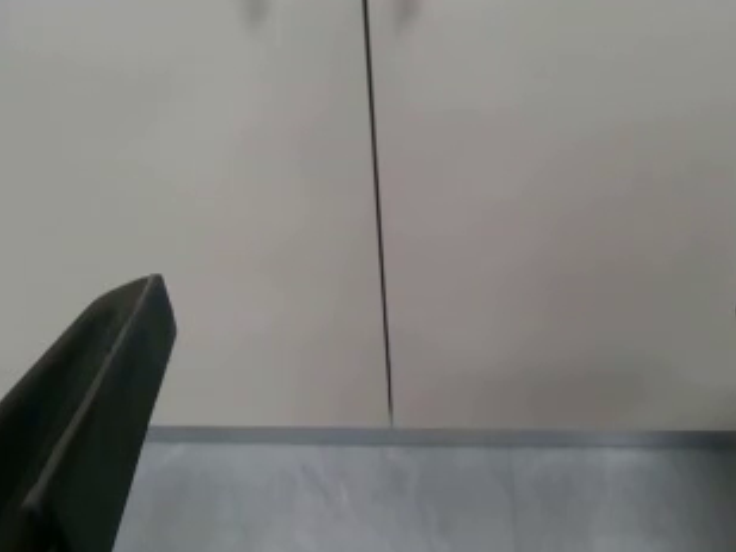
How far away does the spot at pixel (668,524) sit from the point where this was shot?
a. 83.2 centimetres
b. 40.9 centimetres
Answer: a.
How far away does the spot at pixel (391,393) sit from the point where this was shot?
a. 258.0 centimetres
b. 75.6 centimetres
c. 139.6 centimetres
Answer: b.
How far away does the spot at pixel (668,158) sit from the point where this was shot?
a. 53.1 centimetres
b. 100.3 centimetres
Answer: a.
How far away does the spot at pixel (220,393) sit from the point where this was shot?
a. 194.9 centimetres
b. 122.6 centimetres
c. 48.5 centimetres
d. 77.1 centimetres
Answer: d.
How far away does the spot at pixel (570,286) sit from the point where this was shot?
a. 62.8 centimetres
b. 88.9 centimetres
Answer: a.
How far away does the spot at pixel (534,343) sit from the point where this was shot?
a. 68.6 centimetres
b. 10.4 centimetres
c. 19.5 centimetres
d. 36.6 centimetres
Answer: a.
